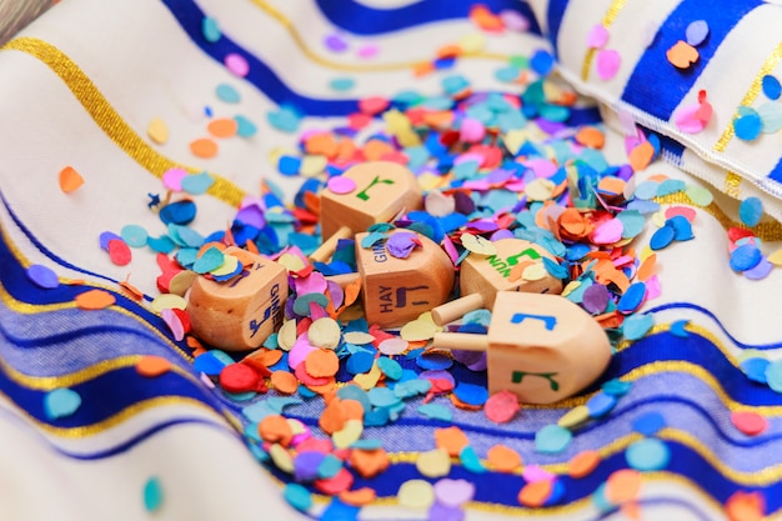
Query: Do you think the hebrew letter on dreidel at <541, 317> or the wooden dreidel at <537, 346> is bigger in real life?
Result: the wooden dreidel
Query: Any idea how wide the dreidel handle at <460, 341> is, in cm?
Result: 0.4 centimeters
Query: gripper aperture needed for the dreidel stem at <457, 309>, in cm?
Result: 0.5 centimeters
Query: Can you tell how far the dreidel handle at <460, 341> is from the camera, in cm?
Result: 32.3 centimeters
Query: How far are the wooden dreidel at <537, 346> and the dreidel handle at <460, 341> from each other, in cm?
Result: 2.2 centimeters
